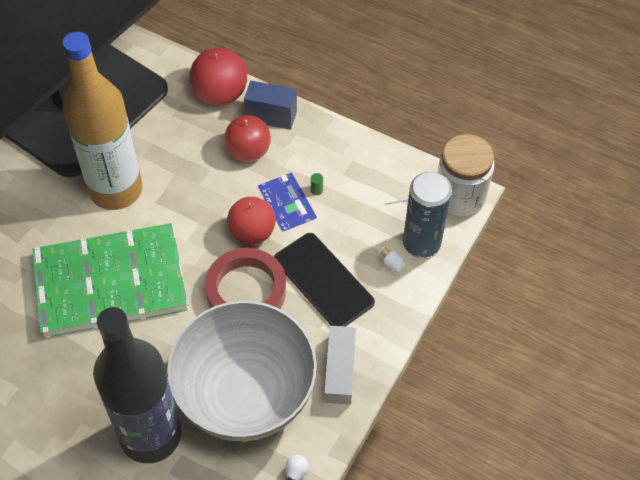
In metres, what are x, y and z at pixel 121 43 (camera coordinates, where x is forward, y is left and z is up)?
(1.658, 0.306, 0.302)

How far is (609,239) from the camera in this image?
2338 millimetres

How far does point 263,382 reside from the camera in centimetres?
135.6

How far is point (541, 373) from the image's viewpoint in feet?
7.115

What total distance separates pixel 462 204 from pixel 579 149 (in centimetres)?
109.1

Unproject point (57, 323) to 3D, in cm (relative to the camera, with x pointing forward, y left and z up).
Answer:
(138.4, 33.7, -10.7)

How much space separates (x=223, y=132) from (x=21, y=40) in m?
0.319

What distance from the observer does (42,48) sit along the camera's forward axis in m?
1.434

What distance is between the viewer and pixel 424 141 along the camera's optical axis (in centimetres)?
247.4

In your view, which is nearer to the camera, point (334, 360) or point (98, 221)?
point (334, 360)

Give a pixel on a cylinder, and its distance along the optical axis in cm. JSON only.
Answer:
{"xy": [316, 184], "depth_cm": 148.8}

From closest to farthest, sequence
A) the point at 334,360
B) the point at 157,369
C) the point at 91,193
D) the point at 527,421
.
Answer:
1. the point at 157,369
2. the point at 334,360
3. the point at 91,193
4. the point at 527,421

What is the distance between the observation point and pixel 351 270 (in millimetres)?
1448

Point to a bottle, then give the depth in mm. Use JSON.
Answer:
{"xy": [135, 391], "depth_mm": 1139}

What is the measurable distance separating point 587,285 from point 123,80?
1139mm

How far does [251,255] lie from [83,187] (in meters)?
0.273

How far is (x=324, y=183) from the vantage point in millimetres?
1522

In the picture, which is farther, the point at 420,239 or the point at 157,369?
the point at 420,239

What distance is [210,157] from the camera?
5.069 feet
